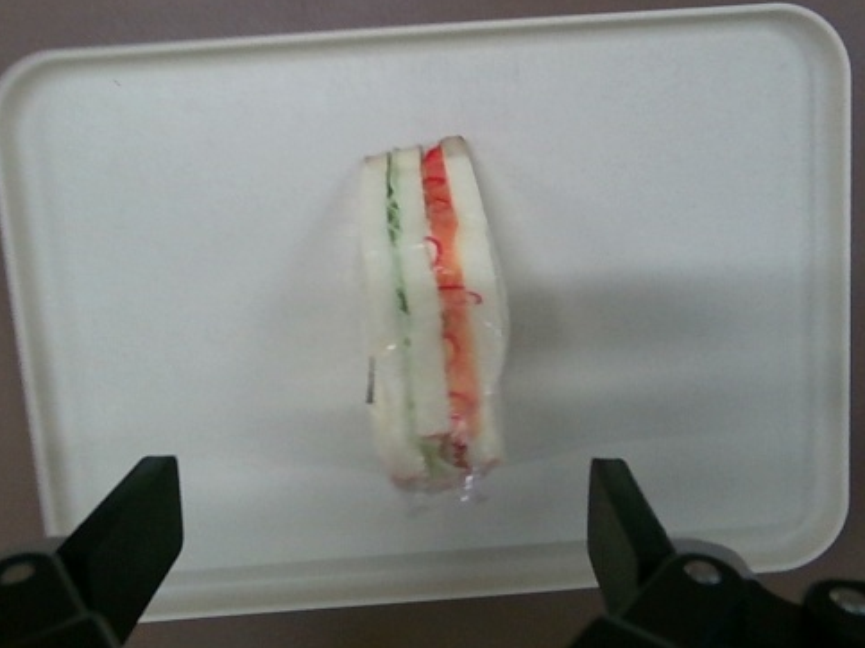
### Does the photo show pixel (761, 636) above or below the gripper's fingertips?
Below.

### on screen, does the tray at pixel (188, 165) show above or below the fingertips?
Above.

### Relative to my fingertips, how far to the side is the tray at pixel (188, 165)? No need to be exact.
Left 10 centimeters.

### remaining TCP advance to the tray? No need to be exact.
16 centimeters.

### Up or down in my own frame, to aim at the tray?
Up.

